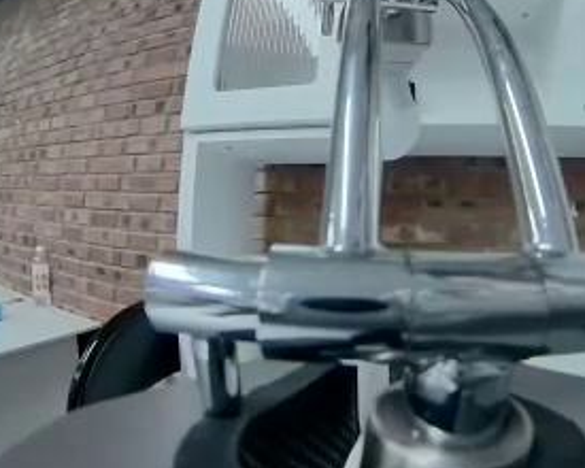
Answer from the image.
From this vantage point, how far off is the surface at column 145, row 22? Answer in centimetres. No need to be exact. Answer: roughly 98 cm
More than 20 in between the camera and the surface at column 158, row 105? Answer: yes
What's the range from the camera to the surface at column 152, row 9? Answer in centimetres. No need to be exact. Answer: roughly 97 cm
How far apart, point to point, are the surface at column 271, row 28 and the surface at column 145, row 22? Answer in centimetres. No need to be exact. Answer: roughly 81 cm
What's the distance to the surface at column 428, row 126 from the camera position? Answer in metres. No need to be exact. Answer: roughly 0.41 m
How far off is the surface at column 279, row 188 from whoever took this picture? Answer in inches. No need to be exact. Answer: roughly 32 in
